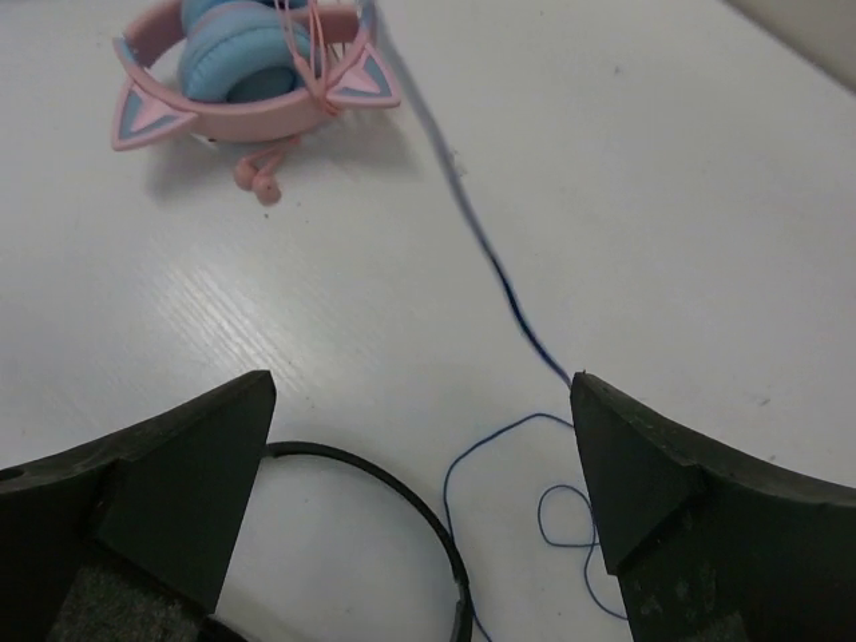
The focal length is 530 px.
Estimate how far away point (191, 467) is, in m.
0.102
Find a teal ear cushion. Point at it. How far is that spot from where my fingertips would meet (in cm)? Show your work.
Where the fingertips would meet: pixel (419, 384), depth ≈ 14.9 cm
Teal ear cushion: pixel (236, 60), depth ≈ 29.9 cm
Ahead = object depth - fingertip depth = 29.9 - 14.9 = 15.0 cm
Right of the fingertips ≈ -11.1 cm
Down from the fingertips ≈ -16.6 cm
Distance = sqrt(ahead^2 + right^2 + down^2) = sqrt(15.0^2 + (-11.1)^2 + (-16.6)^2) = 25.0 cm
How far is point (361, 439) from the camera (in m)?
0.301
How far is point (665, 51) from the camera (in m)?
0.437
